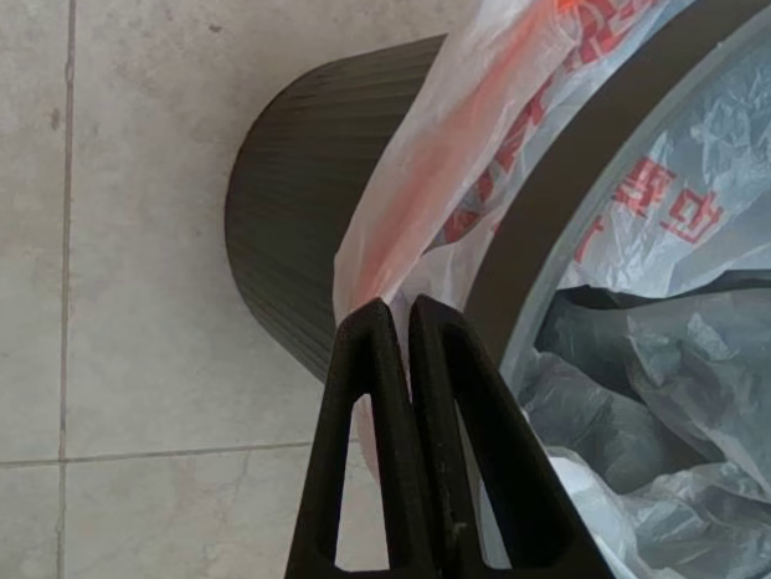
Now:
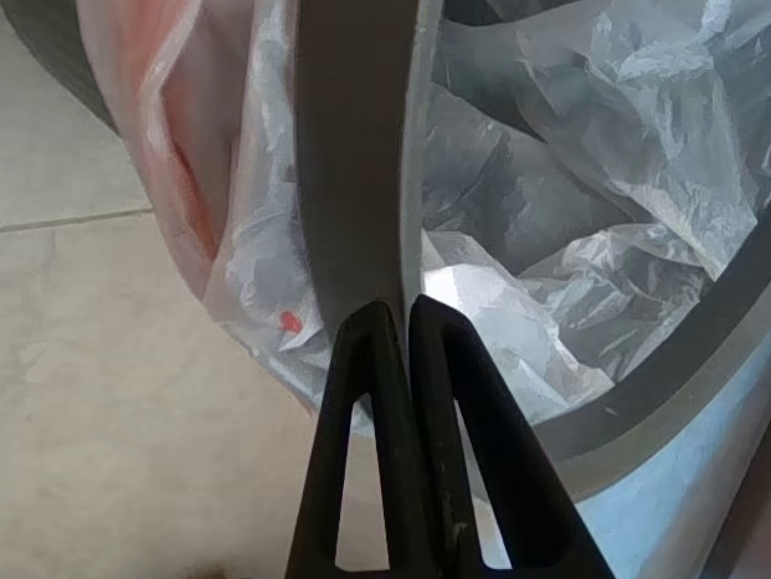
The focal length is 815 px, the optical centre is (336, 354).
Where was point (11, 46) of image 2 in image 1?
[238, 319]
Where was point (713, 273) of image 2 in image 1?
out of view
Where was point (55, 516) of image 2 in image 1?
out of view
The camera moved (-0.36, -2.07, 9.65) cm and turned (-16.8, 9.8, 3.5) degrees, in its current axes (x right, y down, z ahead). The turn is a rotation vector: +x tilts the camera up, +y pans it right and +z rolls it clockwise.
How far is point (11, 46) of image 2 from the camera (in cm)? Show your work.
Match in image 1: (238, 319)
Lens distortion: small
With the camera's turn undone = (238, 319) rotated by (16.8, -9.8, -3.5) degrees = (71, 74)
Shift in x = 71 - 11 = 60 px
Pixels from centre = 71 - 336 = -265 px
Depth = (focal length * move right - pixels from centre * move ahead) / shift = (815 * (-0.36) - (-265) * 9.65) / 60 = (-293.4 - (-2557.25)) / 60 = 2263.85 / 60 = 37.7 cm
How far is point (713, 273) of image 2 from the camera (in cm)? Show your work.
Match in image 1: out of view, so can't triangulate
Depth by eye ≈ 28.8 cm
